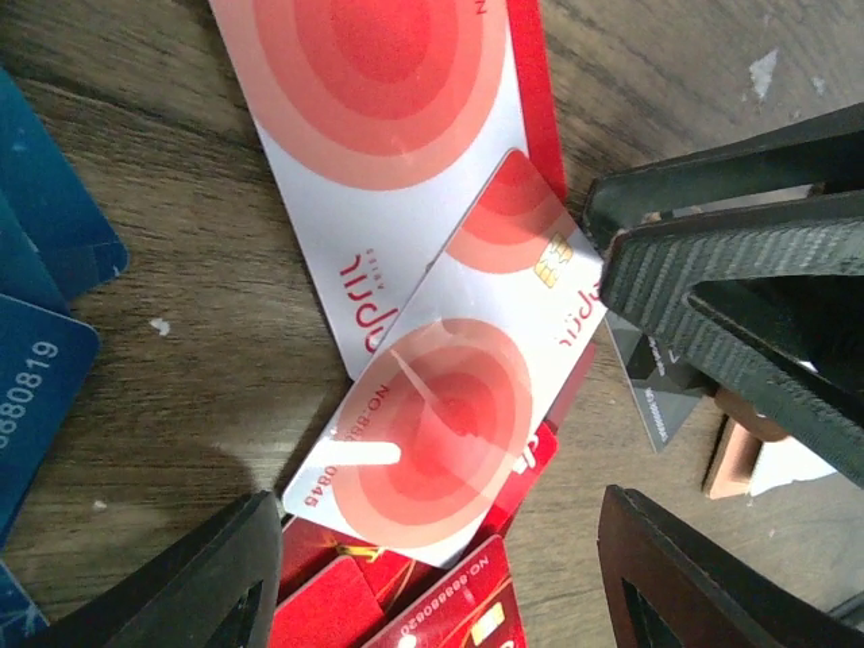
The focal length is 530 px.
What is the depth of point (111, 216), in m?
0.074
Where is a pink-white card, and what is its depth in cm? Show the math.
Pixel: (473, 363)
Edges: (362, 539), (567, 215)
Apparent span = √((567 - 362)² + (539 - 215)²) = 383 px
True span ≈ 8.6 cm
Depth = focal length × true span / apparent span = 530 × 8.6 / 383 = 11.9 cm
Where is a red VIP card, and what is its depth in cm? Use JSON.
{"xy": [334, 610], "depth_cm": 10.8}
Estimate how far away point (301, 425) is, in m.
0.099
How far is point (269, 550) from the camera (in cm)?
8.9
